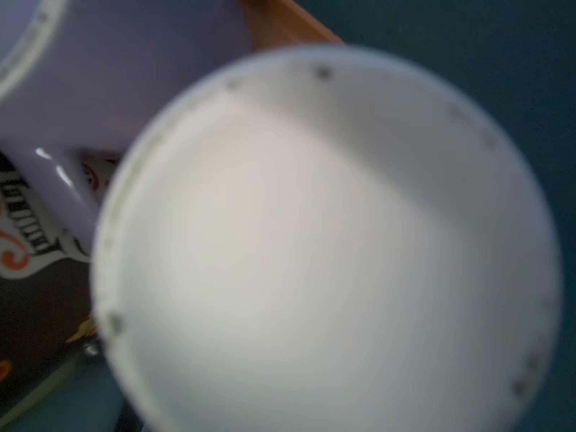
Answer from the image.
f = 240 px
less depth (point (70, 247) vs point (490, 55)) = point (70, 247)
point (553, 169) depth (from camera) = 118 mm
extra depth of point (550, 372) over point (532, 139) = 26 mm
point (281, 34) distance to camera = 114 mm
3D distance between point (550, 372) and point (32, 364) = 240 mm
